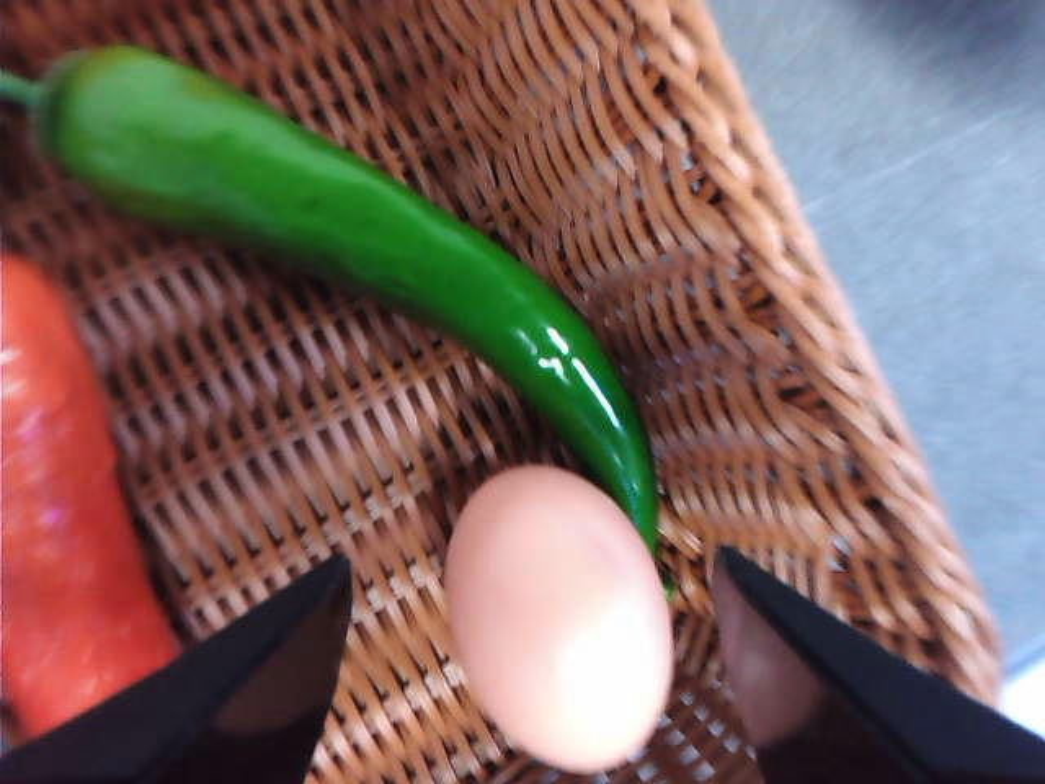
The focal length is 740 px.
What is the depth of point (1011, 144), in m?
0.218
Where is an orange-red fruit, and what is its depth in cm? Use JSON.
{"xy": [66, 521], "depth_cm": 13.4}
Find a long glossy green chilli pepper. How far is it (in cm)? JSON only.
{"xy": [360, 244], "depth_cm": 14.2}
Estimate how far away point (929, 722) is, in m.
0.075
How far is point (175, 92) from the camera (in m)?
0.135
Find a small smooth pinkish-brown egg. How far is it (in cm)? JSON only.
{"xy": [560, 614], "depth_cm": 14.0}
